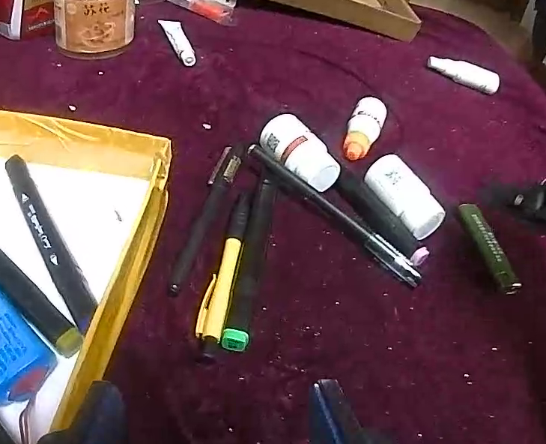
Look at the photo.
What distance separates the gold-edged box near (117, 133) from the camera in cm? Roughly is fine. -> 26
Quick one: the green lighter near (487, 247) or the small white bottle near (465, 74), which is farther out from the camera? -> small white bottle
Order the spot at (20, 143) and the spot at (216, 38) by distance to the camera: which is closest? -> spot at (20, 143)
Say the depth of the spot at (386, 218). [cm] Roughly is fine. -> 31
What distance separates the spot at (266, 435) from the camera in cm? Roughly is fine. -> 20
